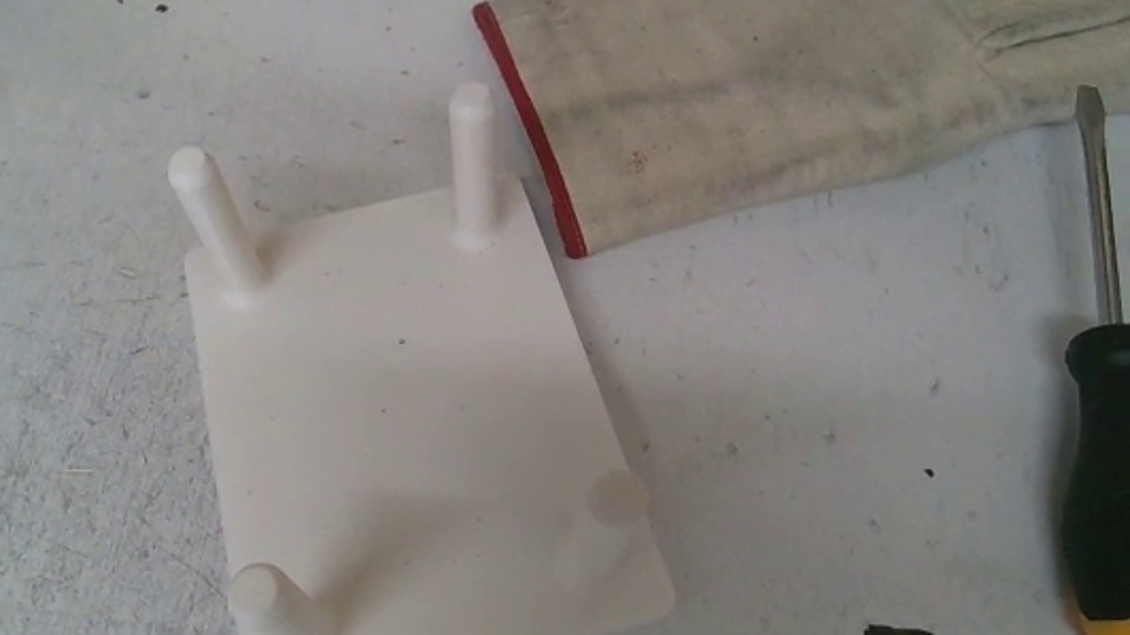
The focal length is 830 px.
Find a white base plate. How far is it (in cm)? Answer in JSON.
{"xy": [411, 425], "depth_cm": 25.1}
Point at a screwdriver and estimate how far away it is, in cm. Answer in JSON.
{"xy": [1094, 536], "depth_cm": 22.7}
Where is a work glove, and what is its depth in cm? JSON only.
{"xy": [854, 43], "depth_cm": 30.2}
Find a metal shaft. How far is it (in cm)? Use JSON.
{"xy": [1090, 100], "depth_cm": 28.8}
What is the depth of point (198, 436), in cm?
26.9
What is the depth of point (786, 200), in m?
0.295
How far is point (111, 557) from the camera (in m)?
0.253
